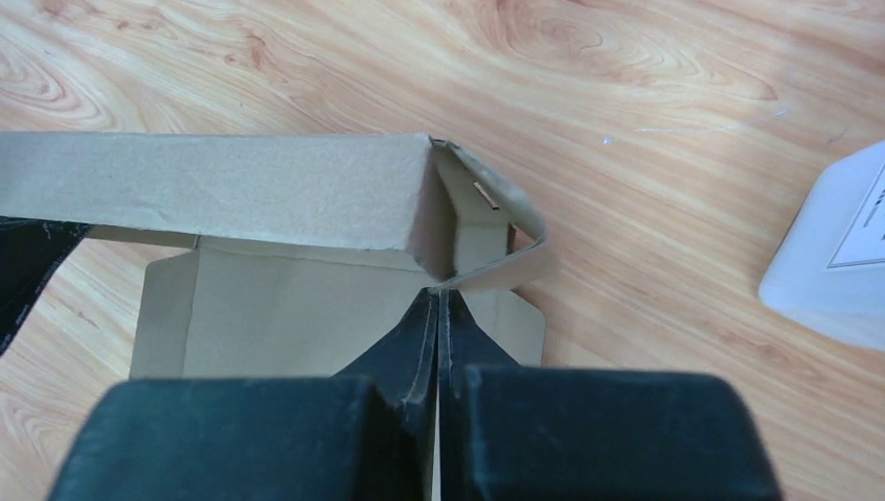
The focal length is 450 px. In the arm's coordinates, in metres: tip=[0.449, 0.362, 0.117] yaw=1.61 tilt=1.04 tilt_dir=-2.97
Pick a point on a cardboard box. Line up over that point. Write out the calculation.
Cardboard box: pixel (324, 223)
Where the gripper would land: (467, 306)
Error right in the image ≈ -0.010 m
Error up in the image ≈ 0.017 m
Image right, in the arm's axes = (cos(yaw), sin(yaw)) = (cos(1.61), sin(1.61)) = (-0.039, 0.999)
Image up, in the arm's axes = (-sin(yaw), cos(yaw)) = (-0.999, -0.039)
Move = error right × image right + error up × image up = -0.010 × (-0.039, 0.999) + 0.017 × (-0.999, -0.039) = (-0.017, -0.011) m
New position = tip + move = (0.449, 0.362) + (-0.017, -0.011) = (0.432, 0.351) m
Length of the move = √((-0.017)² + (-0.011)²) = 0.02025 m
Lined up before moving (within 0.02 m)? 0.02025 ≥ 0.02, so no
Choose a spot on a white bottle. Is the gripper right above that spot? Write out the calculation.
White bottle: pixel (821, 287)
Where the gripper would land: (467, 306)
Error right in the image ≈ 0.139 m
Error up in the image ≈ 0.005 m
Image right, in the arm's axes = (cos(yaw), sin(yaw)) = (cos(1.61), sin(1.61)) = (-0.039, 0.999)
Image up, in the arm's axes = (-sin(yaw), cos(yaw)) = (-0.999, -0.039)
Move = error right × image right + error up × image up = 0.139 × (-0.039, 0.999) + 0.005 × (-0.999, -0.039) = (-0.010, 0.139) m
New position = tip + move = (0.449, 0.362) + (-0.010, 0.139) = (0.439, 0.501) m
Length of the move = √((-0.010)² + 0.139²) = 0.139 m
Lined up (within 0.02 m)? 0.139 ≥ 0.02, so no
